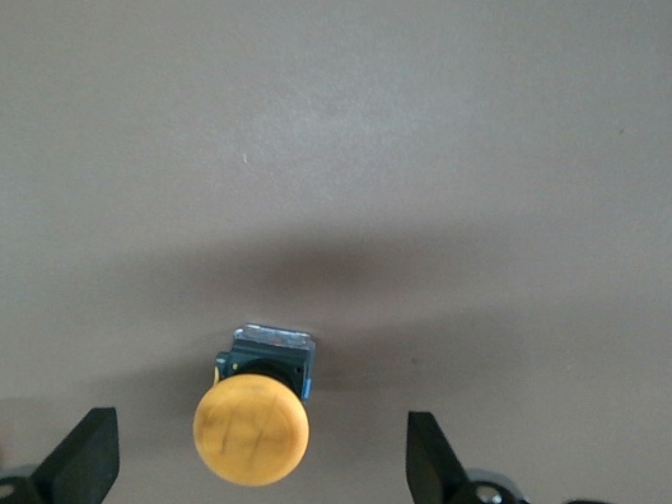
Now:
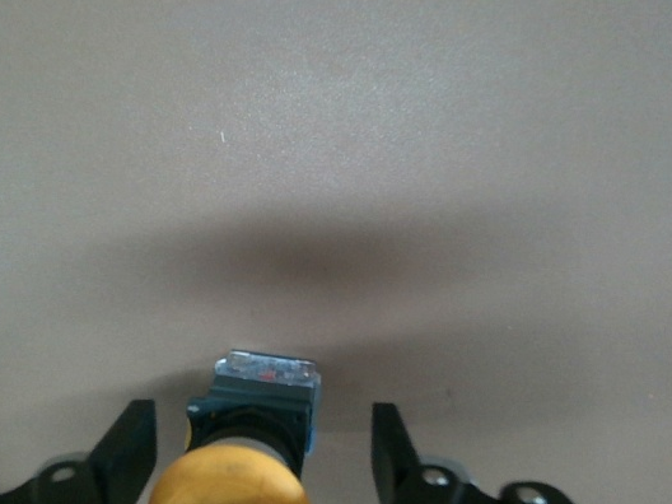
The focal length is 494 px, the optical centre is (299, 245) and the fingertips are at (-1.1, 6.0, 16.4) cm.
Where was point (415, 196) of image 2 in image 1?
[391, 208]
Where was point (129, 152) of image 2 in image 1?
[172, 167]
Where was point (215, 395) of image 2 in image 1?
[236, 351]
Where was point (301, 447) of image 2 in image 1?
[299, 389]
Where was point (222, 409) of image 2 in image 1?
[241, 361]
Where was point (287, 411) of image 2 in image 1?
[289, 364]
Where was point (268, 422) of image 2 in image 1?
[276, 369]
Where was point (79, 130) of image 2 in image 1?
[133, 149]
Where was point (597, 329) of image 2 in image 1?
[529, 316]
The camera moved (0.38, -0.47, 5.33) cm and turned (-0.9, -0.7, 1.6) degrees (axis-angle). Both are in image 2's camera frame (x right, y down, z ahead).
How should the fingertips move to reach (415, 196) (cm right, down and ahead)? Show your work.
In image 1: (391, 208)
Lens distortion: small
With the camera's turn undone = (391, 208) rotated by (0.9, 0.7, -1.6) degrees = (396, 197)
Disparity in x = 396 - 415 = -19 px
Pixels from centre = 396 - 299 = 97 px
Depth = (focal length * move right - pixels from centre * move ahead) / disparity = (494 * 0.38 - 97 * 5.33) / (-19) = (187.72 - 517.01) / (-19) = -329.29 / (-19) = 17.3 cm
Right of the camera = (x - centre x) * depth / focal length = (415 - 299) * 17.3 / 494 = 4.1 cm
Down from the camera = (y - centre y) * depth / focal length = (196 - 245) * 17.3 / 494 = -1.7 cm
From the fingertips = (right, down, depth) - fingertips = (4.1, -1.7, 17.3) - (-1.1, 6.0, 16.4) = (5.2, -7.7, 0.9) cm
Between the fingers? no
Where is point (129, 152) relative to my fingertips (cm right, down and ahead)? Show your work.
In image 1: (172, 167)
Lens distortion: small
With the camera's turn undone = (172, 167) rotated by (0.9, 0.7, -1.6) degrees = (176, 163)
Disparity in x = 176 - 129 = 47 px
Pixels from centre = 176 - 299 = -123 px
Depth = (focal length * move right - pixels from centre * move ahead) / disparity = (494 * 0.38 - (-123) * 5.33) / 47 = (187.72 - (-655.59)) / 47 = 843.31 / 47 = 17.9 cm
Right of the camera = (x - centre x) * depth / focal length = (129 - 299) * 17.9 / 494 = -6.2 cm
Down from the camera = (y - centre y) * depth / focal length = (152 - 245) * 17.9 / 494 = -3.4 cm
From the fingertips = (right, down, depth) - fingertips = (-6.2, -3.4, 17.9) - (-1.1, 6.0, 16.4) = (-5.1, -9.4, 1.5) cm
Between the fingers? no
